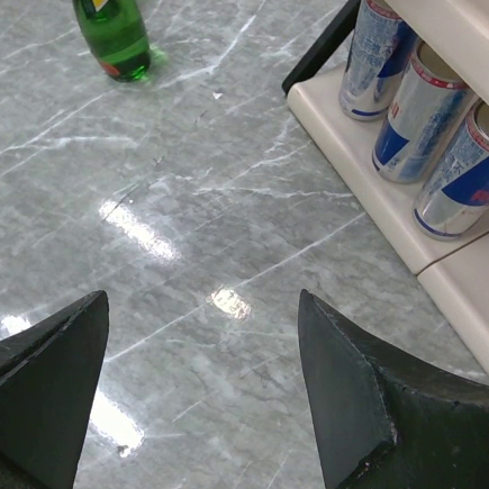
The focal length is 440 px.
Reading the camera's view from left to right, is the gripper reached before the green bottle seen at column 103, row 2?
no
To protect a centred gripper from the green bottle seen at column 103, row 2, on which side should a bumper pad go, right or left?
left
